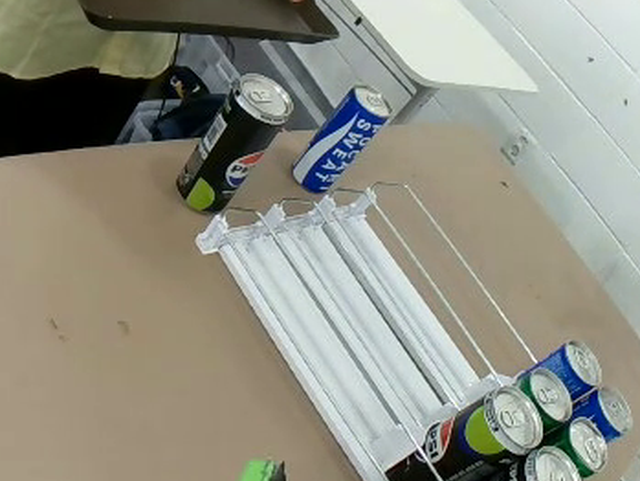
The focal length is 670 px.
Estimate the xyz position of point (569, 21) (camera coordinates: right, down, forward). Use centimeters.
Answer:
(75.4, -67.8, 186.2)

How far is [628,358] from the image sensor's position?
94.8 centimetres

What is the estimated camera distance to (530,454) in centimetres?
46.2

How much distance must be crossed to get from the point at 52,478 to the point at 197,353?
168 mm

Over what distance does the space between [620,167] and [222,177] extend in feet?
5.197

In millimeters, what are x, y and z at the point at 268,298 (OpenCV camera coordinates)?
(-48, 53, 613)

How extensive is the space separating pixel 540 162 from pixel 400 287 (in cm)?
145.4

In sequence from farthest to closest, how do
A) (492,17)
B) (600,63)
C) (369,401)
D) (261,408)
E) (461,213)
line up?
(492,17)
(600,63)
(461,213)
(369,401)
(261,408)

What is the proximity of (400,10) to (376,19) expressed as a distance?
138 millimetres

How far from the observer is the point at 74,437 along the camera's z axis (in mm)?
432

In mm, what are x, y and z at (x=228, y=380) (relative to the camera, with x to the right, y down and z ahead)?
(-76, 115, 535)

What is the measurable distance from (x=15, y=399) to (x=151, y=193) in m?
0.255

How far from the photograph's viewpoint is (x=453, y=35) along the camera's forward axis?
143.7 centimetres

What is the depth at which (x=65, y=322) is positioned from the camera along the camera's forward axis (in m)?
0.485

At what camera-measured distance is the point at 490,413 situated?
0.465 metres

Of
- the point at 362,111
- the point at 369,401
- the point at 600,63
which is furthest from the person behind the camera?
the point at 600,63

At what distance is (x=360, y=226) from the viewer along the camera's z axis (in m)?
0.757

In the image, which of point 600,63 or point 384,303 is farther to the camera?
point 600,63

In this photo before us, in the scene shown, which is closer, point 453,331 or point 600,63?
point 453,331

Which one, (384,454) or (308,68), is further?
(308,68)

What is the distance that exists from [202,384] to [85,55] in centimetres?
53.6

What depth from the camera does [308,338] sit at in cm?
60.7

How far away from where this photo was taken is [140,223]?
588 mm
